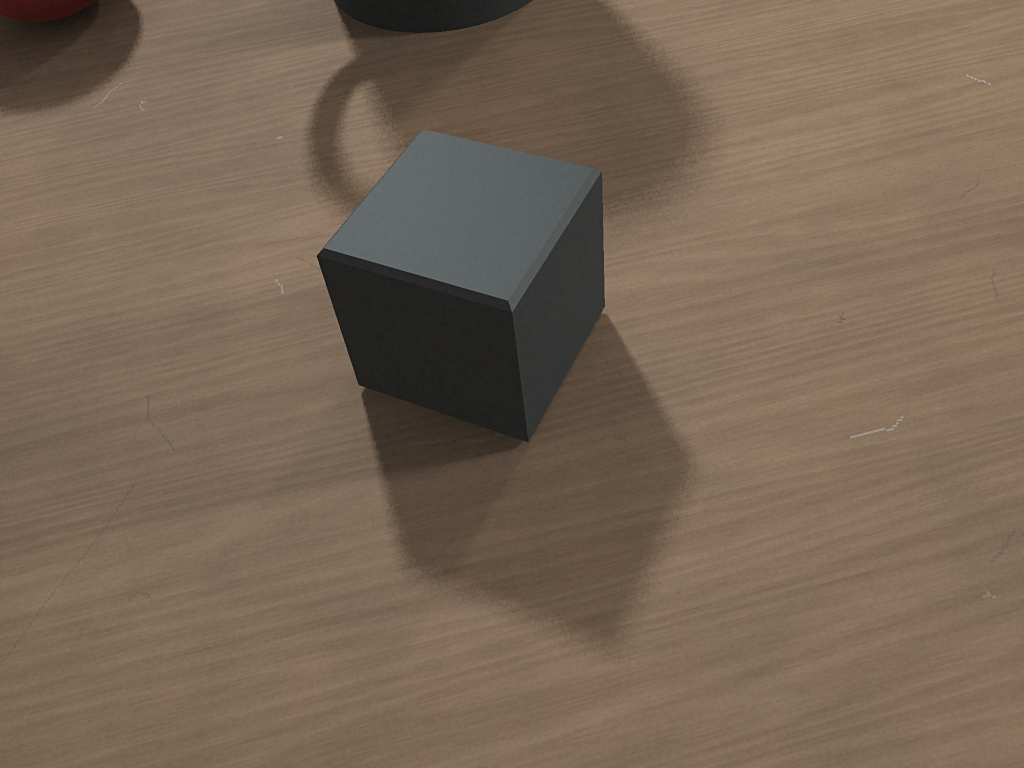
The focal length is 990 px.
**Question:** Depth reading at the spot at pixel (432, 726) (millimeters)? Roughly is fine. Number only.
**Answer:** 195

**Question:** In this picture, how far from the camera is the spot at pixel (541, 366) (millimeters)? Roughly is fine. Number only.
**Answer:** 228

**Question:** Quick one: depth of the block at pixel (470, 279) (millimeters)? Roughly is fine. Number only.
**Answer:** 206

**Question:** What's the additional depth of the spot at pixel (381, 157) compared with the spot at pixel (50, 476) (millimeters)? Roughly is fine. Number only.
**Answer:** 70

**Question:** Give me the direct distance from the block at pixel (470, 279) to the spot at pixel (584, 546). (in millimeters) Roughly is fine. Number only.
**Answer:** 64

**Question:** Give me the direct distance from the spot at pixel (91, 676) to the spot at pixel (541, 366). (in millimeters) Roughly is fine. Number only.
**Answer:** 118

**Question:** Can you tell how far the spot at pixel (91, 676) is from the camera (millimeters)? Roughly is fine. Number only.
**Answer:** 209

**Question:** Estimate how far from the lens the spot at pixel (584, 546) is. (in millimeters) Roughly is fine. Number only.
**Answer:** 218

